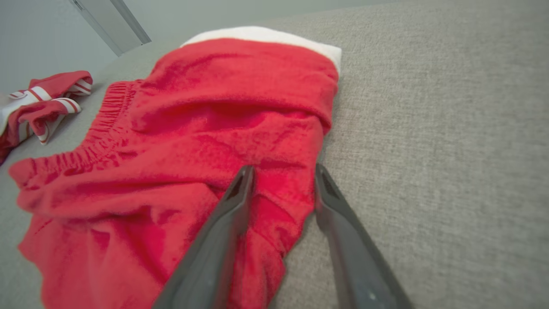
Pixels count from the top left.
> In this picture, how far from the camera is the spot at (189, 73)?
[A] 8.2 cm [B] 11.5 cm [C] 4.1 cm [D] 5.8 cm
B
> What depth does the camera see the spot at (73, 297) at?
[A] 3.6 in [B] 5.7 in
A
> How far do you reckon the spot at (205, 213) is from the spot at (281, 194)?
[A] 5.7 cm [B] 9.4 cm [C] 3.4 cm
C
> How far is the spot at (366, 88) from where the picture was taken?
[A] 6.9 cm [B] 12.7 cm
B
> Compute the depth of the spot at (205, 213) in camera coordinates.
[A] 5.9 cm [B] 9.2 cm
B
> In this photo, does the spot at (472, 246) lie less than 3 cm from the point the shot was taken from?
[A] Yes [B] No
B
